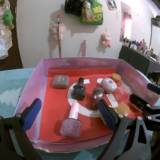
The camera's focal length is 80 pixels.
What's the depth of the pink-capped polish bottle at (71, 125) in this frame? (in cm)

About 11.0 cm from the camera.

the grey case at (60, 81), width
(in cm)

Best guess: 4.9 cm.

If you stretched a string from the black polish bottle at (79, 91) straight to the lilac box at (30, 88), how long would it be? (in cm)

I get 11.1 cm.

How wide is the black polish bottle at (79, 91), so I know how far to open the claw? (in cm)

Around 3.3 cm, I'd say.

How much distance separates the camera from the lilac box at (30, 88)? (in cm)

Roughly 13.5 cm.

